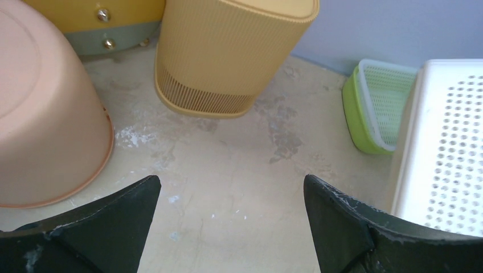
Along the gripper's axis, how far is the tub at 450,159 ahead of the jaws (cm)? 11.1 cm
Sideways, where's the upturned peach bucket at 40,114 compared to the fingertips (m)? left 0.192 m
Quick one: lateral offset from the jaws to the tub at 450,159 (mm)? right 277 mm
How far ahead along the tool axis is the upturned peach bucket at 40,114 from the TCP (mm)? 95 mm
